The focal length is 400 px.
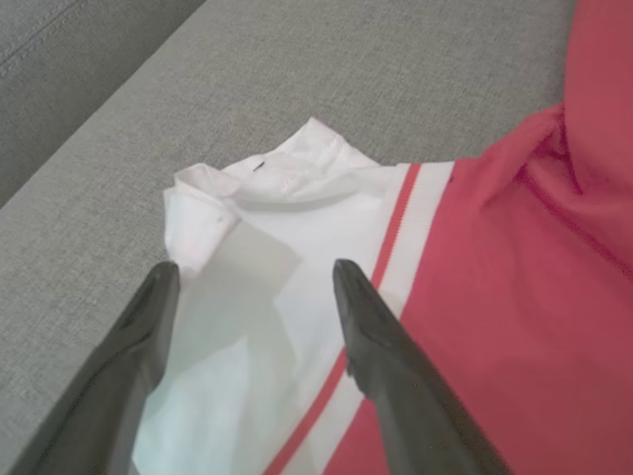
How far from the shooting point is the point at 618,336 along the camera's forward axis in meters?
0.136

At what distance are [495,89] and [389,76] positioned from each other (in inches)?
1.87

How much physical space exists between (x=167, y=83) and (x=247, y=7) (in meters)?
0.069

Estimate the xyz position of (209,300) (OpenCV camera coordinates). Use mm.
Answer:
(-38, 22, 137)

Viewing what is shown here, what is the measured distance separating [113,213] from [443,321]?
13.2 cm

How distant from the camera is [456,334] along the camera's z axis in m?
0.132

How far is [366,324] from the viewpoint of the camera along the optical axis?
85mm

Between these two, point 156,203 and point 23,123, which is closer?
point 156,203

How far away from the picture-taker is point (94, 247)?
150mm

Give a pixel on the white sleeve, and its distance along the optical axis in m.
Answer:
[271,198], 0.148 m

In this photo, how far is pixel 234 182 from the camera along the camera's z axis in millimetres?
145

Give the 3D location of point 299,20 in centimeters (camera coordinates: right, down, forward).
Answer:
(-0.9, -11.6, 21.4)

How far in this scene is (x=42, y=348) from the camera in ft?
0.428

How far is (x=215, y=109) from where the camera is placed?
0.605 ft

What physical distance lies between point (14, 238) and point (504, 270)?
194 mm

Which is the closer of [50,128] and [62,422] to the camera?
[62,422]

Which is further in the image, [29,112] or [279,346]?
[29,112]

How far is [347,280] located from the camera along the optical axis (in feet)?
0.321
